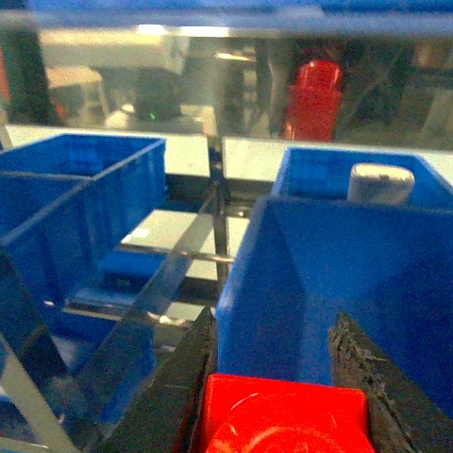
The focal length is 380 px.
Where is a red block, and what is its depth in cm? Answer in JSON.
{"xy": [255, 415], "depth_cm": 6.9}
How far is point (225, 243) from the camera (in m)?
1.04
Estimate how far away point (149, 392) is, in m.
0.07
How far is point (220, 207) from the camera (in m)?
1.03
